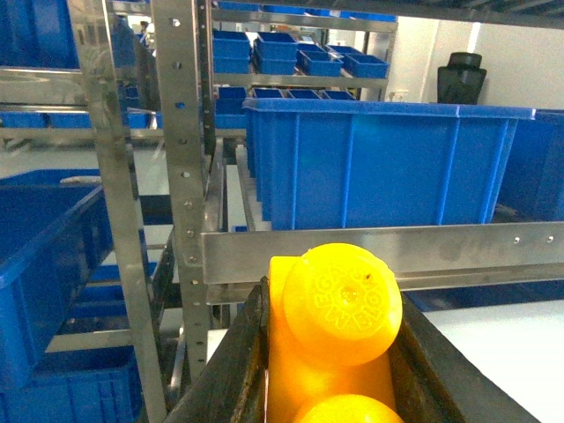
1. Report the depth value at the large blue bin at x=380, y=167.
Maybe 0.410 m.
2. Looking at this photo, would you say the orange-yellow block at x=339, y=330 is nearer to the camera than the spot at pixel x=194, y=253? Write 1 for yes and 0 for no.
1
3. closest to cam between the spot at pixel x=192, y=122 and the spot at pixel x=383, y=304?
The spot at pixel x=383, y=304 is nearer.
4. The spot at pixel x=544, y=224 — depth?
Maybe 0.482 m.
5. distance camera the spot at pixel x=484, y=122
Depth: 0.410 m.
